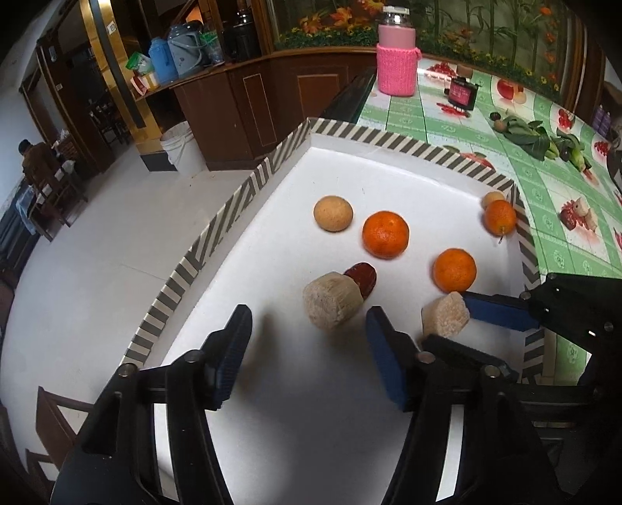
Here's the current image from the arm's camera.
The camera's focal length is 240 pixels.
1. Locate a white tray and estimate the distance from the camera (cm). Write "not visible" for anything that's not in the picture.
389,138, 20.0 cm
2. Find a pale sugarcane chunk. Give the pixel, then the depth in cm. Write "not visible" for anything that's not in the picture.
332,305, 11.8 cm
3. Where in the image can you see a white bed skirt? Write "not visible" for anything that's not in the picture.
not visible
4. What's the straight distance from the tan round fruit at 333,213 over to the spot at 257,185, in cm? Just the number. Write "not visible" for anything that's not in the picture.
6.3
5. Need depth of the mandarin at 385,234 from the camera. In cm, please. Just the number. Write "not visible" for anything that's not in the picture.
14.5
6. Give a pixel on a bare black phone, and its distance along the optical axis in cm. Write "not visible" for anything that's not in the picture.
not visible
